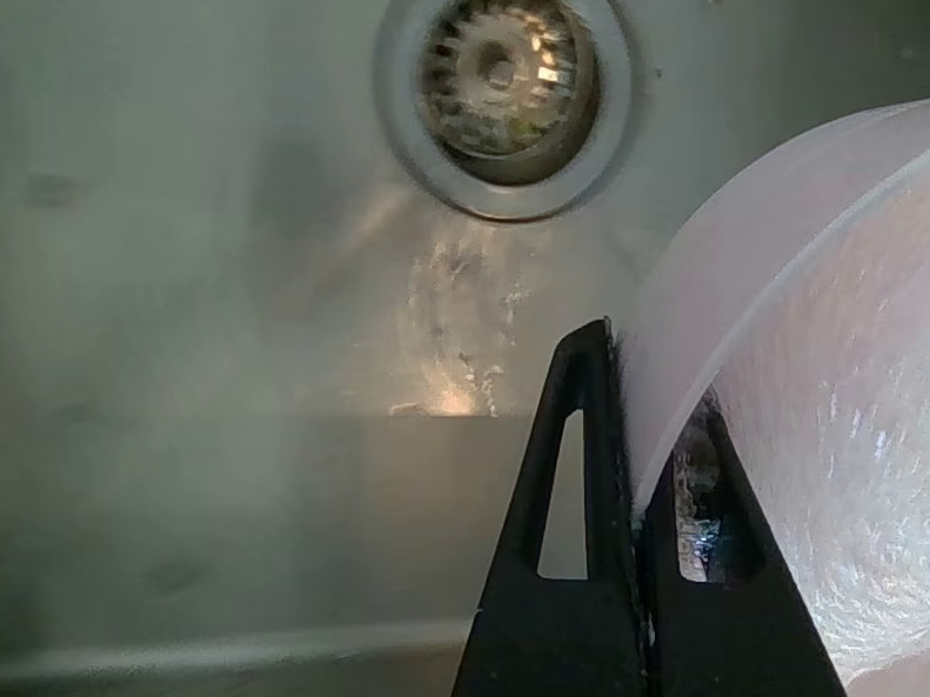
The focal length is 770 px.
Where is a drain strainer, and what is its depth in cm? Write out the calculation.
Pixel: (502, 66)
Opposite edges: (376, 85), (630, 85)
Apparent size = 630 − 376 = 254 px
Actual size ≈ 11.6 cm
Distance = focal length × actual size ÷ apparent size = 770 × 11.6 ÷ 254 = 35.2 cm
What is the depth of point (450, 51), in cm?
32.6
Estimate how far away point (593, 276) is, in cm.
38.3
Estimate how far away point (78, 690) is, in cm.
34.4
